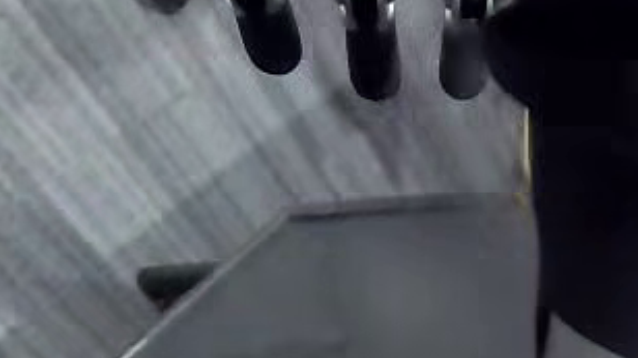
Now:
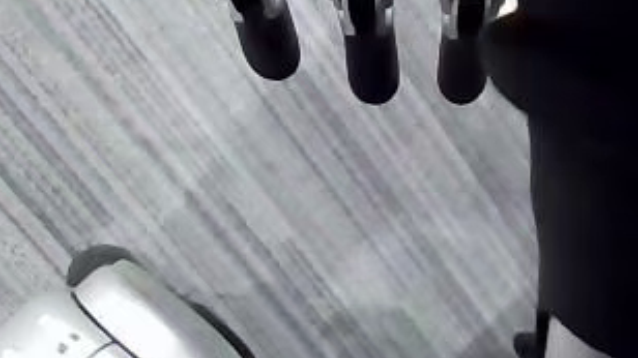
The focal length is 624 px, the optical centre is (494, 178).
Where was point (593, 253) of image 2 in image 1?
on the gripper
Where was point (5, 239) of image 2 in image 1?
out of view
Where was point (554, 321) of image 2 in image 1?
on the gripper
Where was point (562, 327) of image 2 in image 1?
on the gripper
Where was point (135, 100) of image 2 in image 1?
out of view
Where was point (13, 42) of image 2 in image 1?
out of view
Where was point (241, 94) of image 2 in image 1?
out of view
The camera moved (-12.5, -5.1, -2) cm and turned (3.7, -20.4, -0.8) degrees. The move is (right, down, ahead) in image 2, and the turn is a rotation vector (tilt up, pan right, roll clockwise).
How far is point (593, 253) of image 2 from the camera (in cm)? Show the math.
Match in image 1: it moves with the camera, so can't triangulate
Depth ≈ 6.3 cm
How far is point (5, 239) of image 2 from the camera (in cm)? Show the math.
Match in image 1: out of view, so can't triangulate
Depth ≈ 51.9 cm
